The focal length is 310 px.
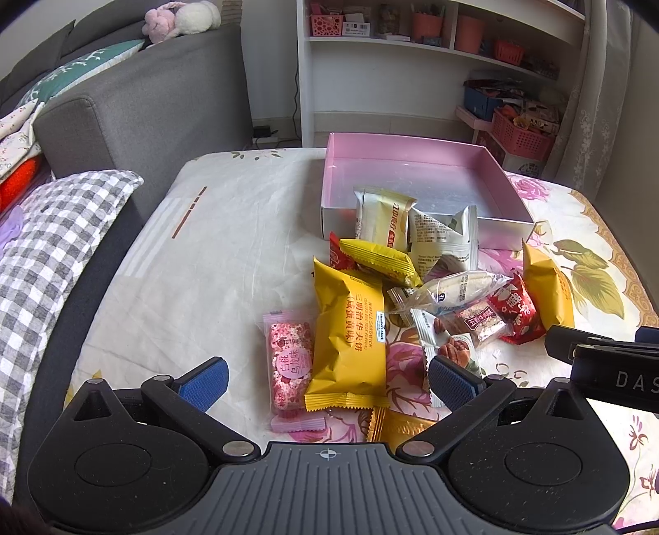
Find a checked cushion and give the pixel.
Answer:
(45, 247)

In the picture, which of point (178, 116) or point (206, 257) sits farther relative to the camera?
point (178, 116)

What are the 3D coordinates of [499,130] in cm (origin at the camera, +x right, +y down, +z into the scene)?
(61.7, -56.1, 89.0)

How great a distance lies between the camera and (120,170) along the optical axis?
38.2cm

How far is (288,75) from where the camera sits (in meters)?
0.979

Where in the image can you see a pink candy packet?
(288, 362)

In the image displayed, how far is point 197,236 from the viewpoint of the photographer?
13.80 inches

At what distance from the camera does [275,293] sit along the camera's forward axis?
0.298 metres

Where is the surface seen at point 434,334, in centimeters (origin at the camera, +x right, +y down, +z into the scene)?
(7.4, 3.5, 20.8)

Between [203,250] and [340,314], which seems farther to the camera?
[203,250]

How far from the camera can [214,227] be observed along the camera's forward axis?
358 mm

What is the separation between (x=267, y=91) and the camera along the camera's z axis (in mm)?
1018

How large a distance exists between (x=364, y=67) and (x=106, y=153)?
1025 millimetres

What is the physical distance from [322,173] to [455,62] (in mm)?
1031

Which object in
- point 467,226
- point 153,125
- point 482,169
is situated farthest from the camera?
point 153,125

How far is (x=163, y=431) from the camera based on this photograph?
0.061 m

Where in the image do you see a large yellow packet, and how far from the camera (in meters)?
(350, 333), 0.209 meters

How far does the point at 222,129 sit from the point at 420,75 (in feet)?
2.682

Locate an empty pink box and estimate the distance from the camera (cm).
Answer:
(416, 165), 44.3 cm

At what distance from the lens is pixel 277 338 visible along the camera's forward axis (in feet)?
0.790

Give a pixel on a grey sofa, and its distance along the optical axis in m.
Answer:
(136, 111), 0.401 m

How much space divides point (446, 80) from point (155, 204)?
118.0 centimetres
